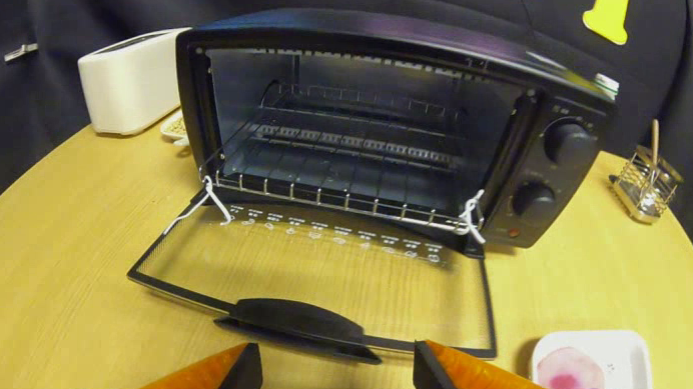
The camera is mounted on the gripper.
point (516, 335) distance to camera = 21.8 cm.
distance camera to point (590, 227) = 33.7 cm.
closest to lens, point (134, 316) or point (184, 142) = Point (134, 316).
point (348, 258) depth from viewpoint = 27.3 cm.
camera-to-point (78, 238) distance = 25.8 cm.
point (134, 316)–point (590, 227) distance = 50.7 cm.
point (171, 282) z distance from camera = 23.2 cm.
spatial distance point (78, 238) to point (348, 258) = 28.5 cm.
